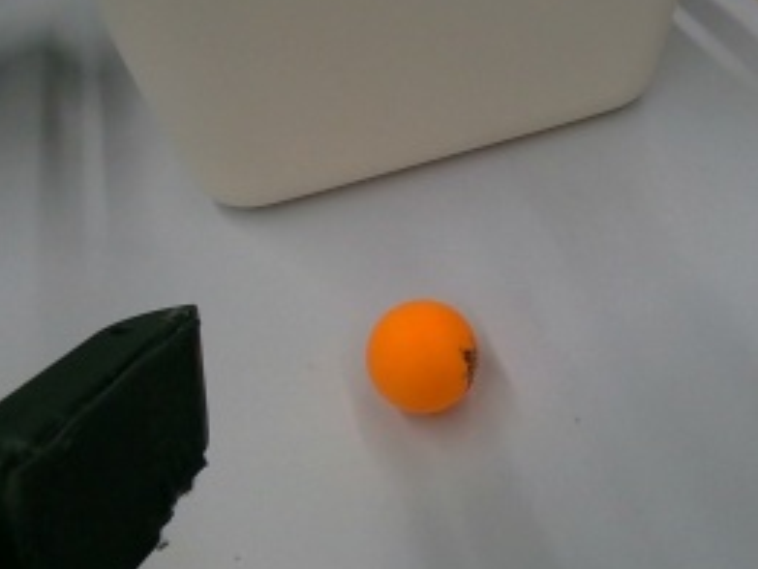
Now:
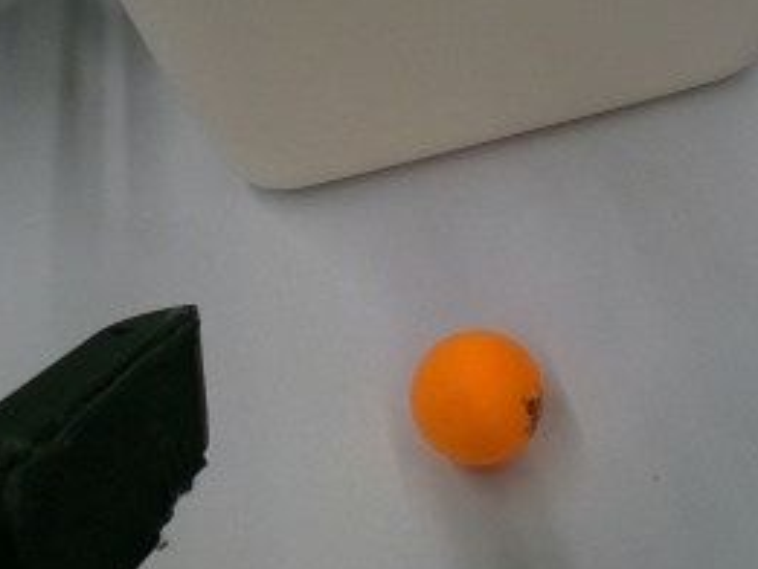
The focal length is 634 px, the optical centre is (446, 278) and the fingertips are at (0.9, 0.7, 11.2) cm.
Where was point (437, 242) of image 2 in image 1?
[385, 245]
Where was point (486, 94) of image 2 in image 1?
[421, 118]
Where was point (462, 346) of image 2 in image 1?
[408, 311]
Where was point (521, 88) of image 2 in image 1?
[450, 113]
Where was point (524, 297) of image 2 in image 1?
[461, 285]
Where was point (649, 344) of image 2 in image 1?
[568, 314]
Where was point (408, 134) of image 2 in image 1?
[356, 154]
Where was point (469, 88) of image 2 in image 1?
[406, 112]
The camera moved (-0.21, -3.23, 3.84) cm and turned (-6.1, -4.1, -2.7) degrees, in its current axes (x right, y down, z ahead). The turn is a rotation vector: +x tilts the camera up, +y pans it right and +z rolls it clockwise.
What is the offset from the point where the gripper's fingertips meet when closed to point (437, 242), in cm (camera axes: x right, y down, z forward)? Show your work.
Match in image 1: (385, 245)
Lens distortion: small
Without the rotation = (385, 245) rotated by (6.1, 4.1, 2.7) degrees = (433, 175)
Parallax in y = 175 - 242 = -67 px
Pixels from centre = 175 - 278 = -103 px
Depth = (focal length · move down - pixels from centre · move ahead) / parallax = (634 · (-3.23) - (-103) · 3.84) / (-67) = (-2047.82 - (-395.52)) / (-67) = -1652.3 / (-67) = 24.7 cm
Right of the camera = (x - centre x) · depth / focal length = (437 - 446) · 24.7 / 634 = -0.4 cm
Down from the camera = (y - centre y) · depth / focal length = (242 - 278) · 24.7 / 634 = -1.4 cm
Offset = (right, down, depth) - fingertips = (-0.4, -1.4, 24.7) - (0.9, 0.7, 11.2) = (-1.3, -2.1, 13.5) cm
Between the fingers? no
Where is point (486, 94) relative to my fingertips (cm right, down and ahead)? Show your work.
Match in image 1: (421, 118)
Lens distortion: small
Without the rotation = (421, 118) rotated by (6.1, 4.1, 2.7) degrees = (476, 44)
Parallax in y = 44 - 94 = -50 px
Pixels from centre = 44 - 278 = -234 px
Depth = (focal length · move down - pixels from centre · move ahead) / parallax = (634 · (-3.23) - (-234) · 3.84) / (-50) = (-2047.82 - (-898.56)) / (-50) = -1149.26 / (-50) = 23.0 cm
Right of the camera = (x - centre x) · depth / focal length = (486 - 446) · 23.0 / 634 = 1.5 cm
Down from the camera = (y - centre y) · depth / focal length = (94 - 278) · 23.0 / 634 = -6.7 cm
Offset = (right, down, depth) - fingertips = (1.5, -6.7, 23.0) - (0.9, 0.7, 11.2) = (0.6, -7.4, 11.8) cm
Between the fingers? no
